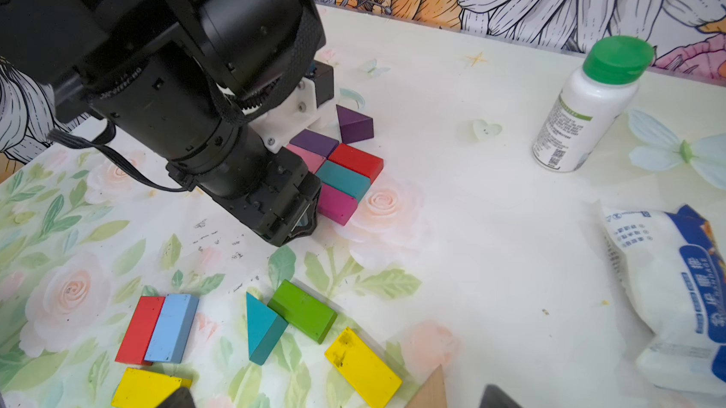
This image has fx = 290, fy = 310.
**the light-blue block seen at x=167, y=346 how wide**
Roughly 3.2 cm.

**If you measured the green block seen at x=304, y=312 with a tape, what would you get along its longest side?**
Roughly 6.1 cm.

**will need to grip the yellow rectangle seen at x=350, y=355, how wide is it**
Roughly 2.9 cm.

